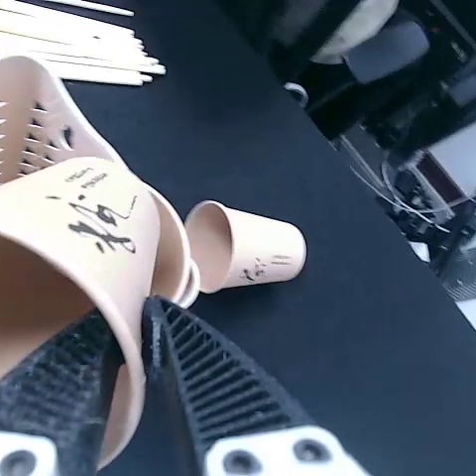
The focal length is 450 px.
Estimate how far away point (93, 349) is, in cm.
10.6
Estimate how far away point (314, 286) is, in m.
0.451
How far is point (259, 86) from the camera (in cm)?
53.2
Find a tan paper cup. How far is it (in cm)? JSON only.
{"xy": [240, 248], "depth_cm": 34.5}
